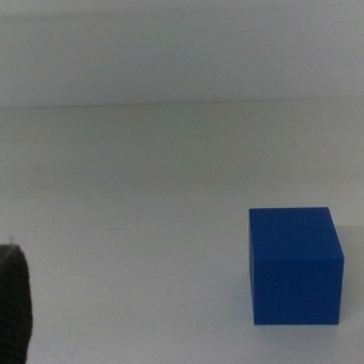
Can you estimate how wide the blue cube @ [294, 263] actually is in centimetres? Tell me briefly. The blue cube @ [294, 263]: about 5.1 centimeters.
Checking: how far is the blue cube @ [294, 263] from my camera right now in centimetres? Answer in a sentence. I'd estimate 32.0 centimeters.
